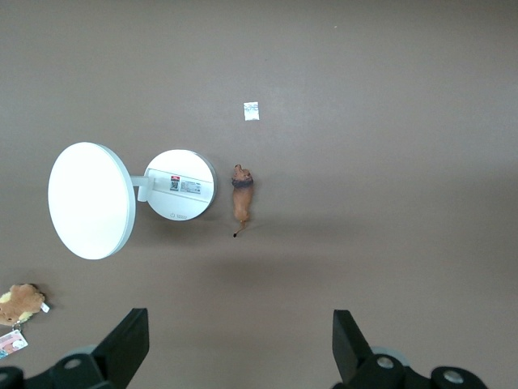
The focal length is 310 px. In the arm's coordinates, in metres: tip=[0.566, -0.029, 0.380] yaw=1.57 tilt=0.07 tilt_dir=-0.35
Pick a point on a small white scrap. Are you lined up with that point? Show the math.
Small white scrap: at (252, 111)
Where the gripper would land: (260, 200)
Offset right in the image ≈ -0.012 m
Offset up in the image ≈ 0.152 m
Image right, in the arm's axes = (cos(yaw), sin(yaw)) = (cos(1.57), sin(1.57)) = (0.001, 1.000)
Image up, in the arm's axes = (-sin(yaw), cos(yaw)) = (-1.000, 0.001)
Move = offset right × image right + offset up × image up = -0.012 × (0.001, 1.000) + 0.152 × (-1.000, 0.001) = (-0.152, -0.012) m
New position = tip + move = (0.566, -0.029) + (-0.152, -0.012) = (0.414, -0.041) m
Distance to move = √((-0.152)² + (-0.012)²) = 0.152 m
Lined up (within 0.02 m)? 0.152 ≥ 0.02, so no
